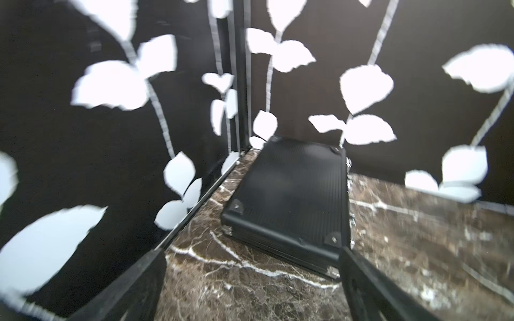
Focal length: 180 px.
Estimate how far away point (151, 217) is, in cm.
35.3
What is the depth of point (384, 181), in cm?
46.4
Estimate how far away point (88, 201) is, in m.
0.253
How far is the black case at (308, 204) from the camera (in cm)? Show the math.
Real size: about 19.7 cm
Endpoints: (239, 184), (348, 216)
Size in the image = sqrt((348 - 239)^2 + (216 - 184)^2) = 114 px
Depth = focal length * real size / size in the image = 180 * 19.7 / 114 = 31.1 cm
